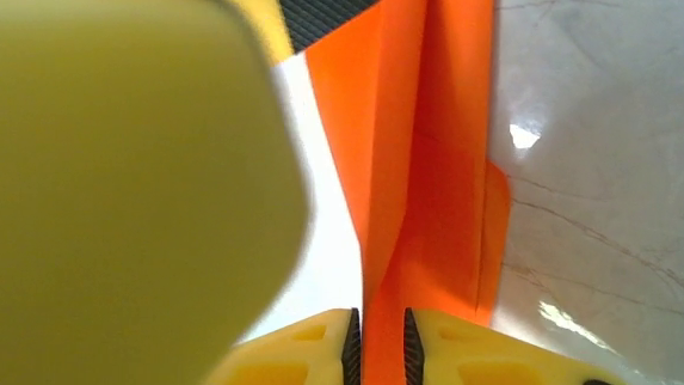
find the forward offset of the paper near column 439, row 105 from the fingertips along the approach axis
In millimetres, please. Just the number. 15
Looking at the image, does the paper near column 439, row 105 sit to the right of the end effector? Yes.
